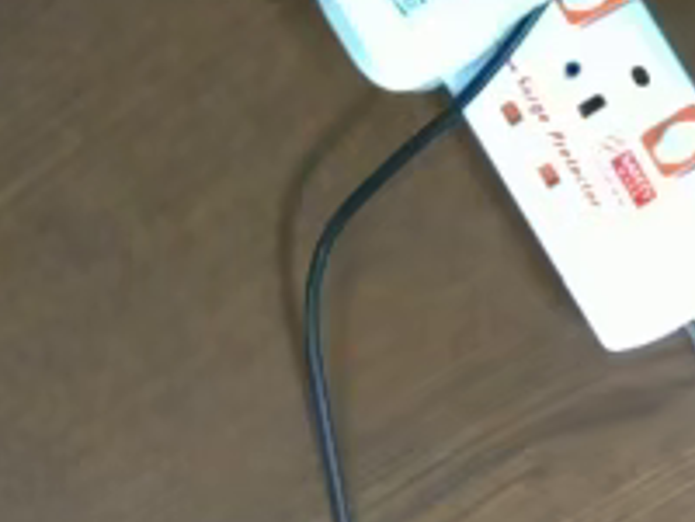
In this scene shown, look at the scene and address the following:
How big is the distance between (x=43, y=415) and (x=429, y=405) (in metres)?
0.138

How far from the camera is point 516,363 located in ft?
1.231

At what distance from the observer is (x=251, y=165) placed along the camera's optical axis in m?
0.393

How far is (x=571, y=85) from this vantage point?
337mm

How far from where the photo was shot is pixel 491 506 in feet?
1.251

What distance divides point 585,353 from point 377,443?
0.253 feet

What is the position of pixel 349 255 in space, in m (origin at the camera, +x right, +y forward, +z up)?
(0.002, 0.387, 0.002)

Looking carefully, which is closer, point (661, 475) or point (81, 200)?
point (661, 475)

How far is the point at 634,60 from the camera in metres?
0.333

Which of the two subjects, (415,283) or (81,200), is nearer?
(415,283)

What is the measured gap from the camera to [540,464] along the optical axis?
0.376 m

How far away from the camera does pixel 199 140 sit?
397 mm

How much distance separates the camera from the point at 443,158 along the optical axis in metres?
0.376

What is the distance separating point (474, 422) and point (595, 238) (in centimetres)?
8.0

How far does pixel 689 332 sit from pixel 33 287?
0.747 feet

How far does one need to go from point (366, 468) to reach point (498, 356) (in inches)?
2.34

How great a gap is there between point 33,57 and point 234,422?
0.145 metres

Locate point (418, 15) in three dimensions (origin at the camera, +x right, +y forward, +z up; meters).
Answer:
(0.021, 0.315, 0.069)

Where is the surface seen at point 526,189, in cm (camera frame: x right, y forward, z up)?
(5.6, 34.5, 2.2)

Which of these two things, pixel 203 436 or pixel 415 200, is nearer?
pixel 415 200

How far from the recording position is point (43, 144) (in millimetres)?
411
